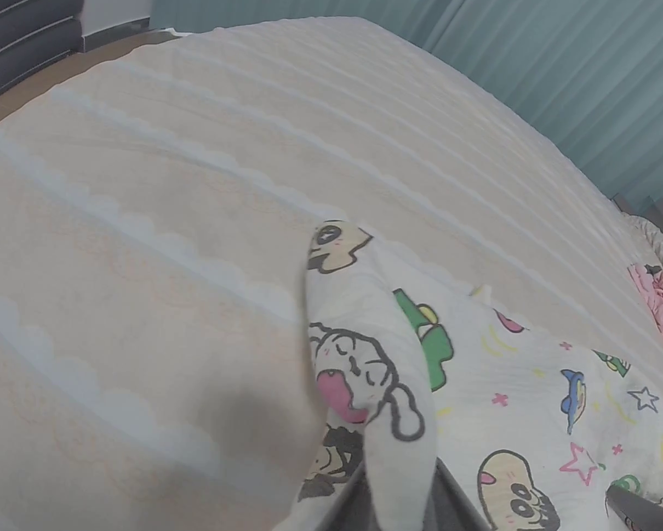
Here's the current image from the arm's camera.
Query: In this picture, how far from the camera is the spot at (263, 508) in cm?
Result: 8.6 cm.
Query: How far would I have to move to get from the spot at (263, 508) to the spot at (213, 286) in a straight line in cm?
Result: 10.1 cm.
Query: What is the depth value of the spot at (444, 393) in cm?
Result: 10.6 cm.
